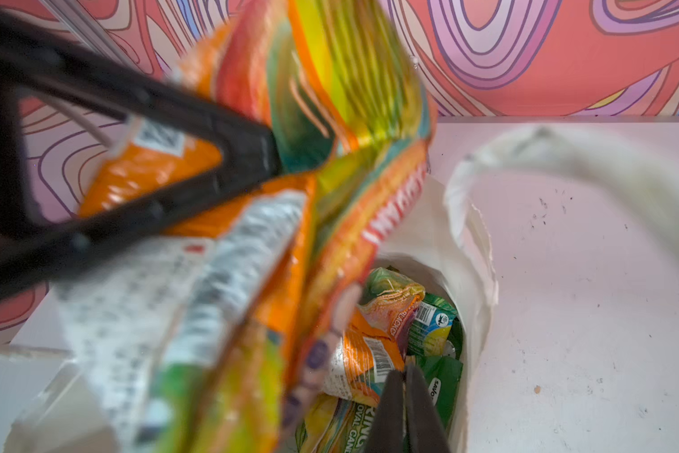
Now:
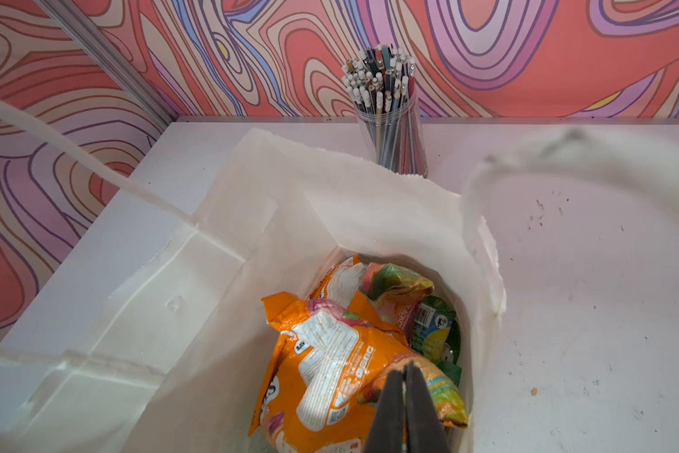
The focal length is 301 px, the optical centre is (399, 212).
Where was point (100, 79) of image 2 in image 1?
hidden
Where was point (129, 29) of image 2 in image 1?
[136, 31]
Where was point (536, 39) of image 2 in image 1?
[539, 38]
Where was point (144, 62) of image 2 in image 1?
[150, 64]
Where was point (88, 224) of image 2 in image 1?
hidden
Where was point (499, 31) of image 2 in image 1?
[502, 30]
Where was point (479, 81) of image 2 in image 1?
[482, 80]
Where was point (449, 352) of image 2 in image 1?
[451, 350]
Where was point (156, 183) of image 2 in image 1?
hidden
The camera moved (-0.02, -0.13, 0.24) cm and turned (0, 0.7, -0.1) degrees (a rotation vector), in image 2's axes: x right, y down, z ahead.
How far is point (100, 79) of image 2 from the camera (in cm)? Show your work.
Match in image 1: hidden, so can't triangulate
Depth by eye ≈ 62.8 cm
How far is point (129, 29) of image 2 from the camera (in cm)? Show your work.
Match in image 1: (136, 31)
Lens distortion: small, but non-square pixels can throw off triangulation
Depth by eye ≈ 58.8 cm
